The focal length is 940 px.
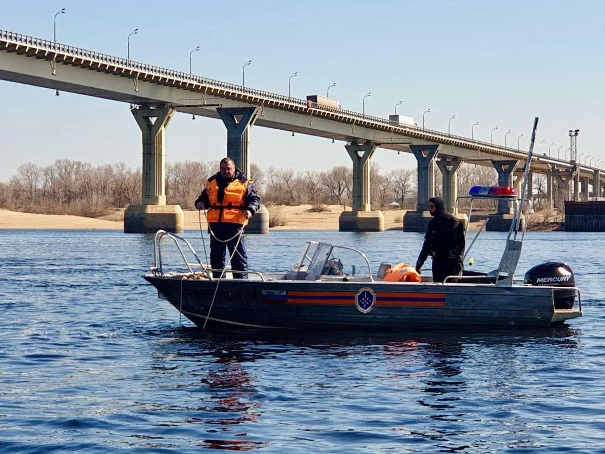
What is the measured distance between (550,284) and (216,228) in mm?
5747

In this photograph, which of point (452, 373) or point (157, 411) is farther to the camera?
point (452, 373)

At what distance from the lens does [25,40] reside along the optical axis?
203ft

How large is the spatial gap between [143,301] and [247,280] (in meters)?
7.16

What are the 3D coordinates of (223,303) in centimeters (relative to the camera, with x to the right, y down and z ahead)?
(-131, 127, 1563)

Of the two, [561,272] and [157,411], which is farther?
[561,272]

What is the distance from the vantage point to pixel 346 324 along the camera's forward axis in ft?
50.7

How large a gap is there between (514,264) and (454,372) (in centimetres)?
375

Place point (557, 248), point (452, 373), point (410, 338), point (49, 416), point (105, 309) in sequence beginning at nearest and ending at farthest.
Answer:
1. point (49, 416)
2. point (452, 373)
3. point (410, 338)
4. point (105, 309)
5. point (557, 248)

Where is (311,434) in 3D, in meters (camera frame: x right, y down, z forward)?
(0.08, 2.02, 9.12)

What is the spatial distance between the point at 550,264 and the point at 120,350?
7.39 metres

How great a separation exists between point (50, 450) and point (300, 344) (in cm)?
655

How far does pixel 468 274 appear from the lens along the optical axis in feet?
54.3

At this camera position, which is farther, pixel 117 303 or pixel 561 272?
pixel 117 303

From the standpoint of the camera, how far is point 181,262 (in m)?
39.5

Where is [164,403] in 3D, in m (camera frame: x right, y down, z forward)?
(-1.53, 1.97, 10.45)

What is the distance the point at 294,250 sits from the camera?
53.9 metres

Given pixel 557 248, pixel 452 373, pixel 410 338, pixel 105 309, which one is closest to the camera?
pixel 452 373

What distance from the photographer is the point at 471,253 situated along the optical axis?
50628mm

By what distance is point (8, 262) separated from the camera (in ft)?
132

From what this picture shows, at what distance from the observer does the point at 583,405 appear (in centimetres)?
1057

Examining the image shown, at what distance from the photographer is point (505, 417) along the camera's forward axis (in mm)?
9993

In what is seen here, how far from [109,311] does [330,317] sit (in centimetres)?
647
